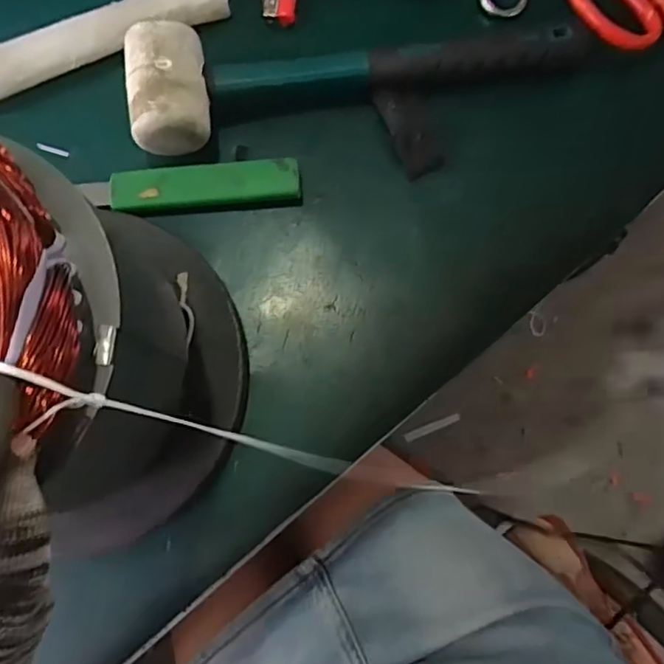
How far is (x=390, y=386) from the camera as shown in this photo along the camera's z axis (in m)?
0.346

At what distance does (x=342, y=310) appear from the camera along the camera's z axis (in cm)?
35.8

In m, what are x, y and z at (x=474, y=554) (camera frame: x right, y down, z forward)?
(0.120, 0.187, 0.489)

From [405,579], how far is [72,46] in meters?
0.457

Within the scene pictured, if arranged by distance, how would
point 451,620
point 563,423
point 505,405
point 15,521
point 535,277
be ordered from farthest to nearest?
point 505,405
point 563,423
point 451,620
point 535,277
point 15,521

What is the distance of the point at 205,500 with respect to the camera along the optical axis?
33.5 cm

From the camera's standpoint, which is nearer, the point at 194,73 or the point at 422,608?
the point at 194,73

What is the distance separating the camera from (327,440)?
1.134ft

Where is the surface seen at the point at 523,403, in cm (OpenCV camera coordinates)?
(33.5, 12.6, 101.6)

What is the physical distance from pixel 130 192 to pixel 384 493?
0.970 feet

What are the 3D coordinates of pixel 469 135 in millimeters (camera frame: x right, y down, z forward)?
(88, -126, 373)

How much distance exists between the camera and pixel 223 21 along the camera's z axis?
1.293 ft

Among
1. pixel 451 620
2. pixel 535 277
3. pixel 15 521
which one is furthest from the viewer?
pixel 451 620

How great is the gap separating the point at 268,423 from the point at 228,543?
72mm

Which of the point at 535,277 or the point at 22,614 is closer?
the point at 22,614

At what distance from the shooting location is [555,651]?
0.431 meters

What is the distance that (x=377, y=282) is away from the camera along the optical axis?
0.363 m

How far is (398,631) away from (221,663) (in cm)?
15.2

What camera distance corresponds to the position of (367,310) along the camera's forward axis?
359mm

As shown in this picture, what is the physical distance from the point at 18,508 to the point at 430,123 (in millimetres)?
312

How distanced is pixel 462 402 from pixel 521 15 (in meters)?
0.822

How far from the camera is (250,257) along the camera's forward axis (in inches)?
14.37

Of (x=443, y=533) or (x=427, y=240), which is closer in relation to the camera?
(x=427, y=240)
